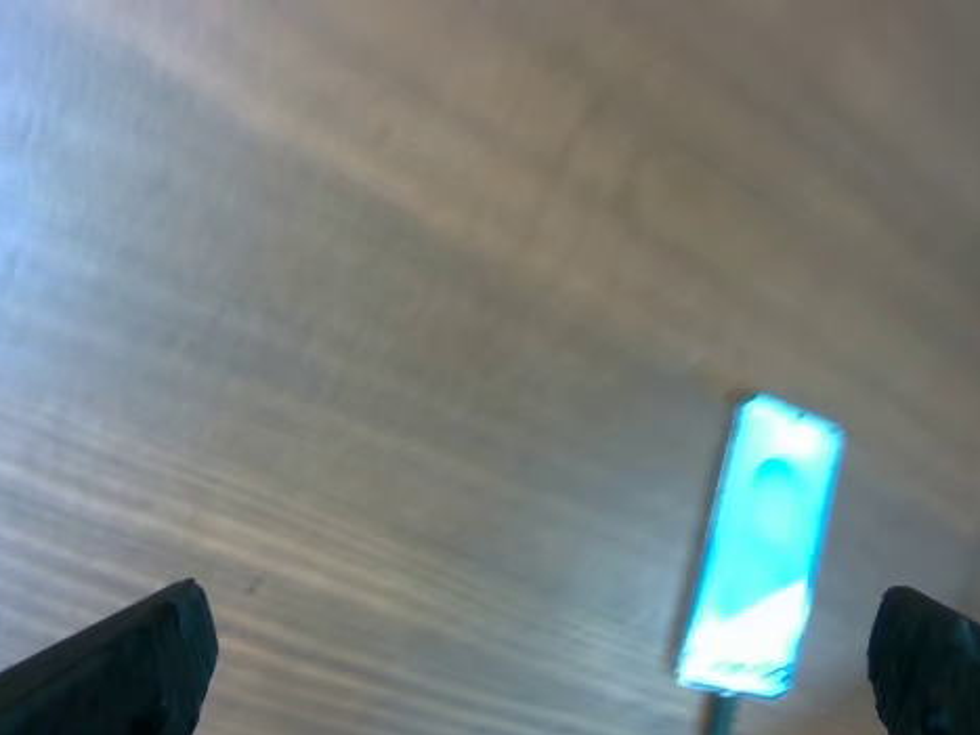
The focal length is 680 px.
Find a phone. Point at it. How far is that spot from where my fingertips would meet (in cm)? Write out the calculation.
Where the fingertips would meet: at (546, 621), depth ≈ 9.5 cm
Phone: at (783, 454), depth ≈ 35.7 cm
Forward = object depth - fingertip depth = 35.7 - 9.5 = 26.2 cm
Right of the fingertips ≈ 12.2 cm
Down from the fingertips ≈ 0.5 cm
Straight-line distance = √(forward² + right² + down²) = √(26.2² + 12.2² + 0.5²) = 28.9 cm
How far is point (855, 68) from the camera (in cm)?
41.1
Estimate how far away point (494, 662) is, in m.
0.29
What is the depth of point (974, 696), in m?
0.07
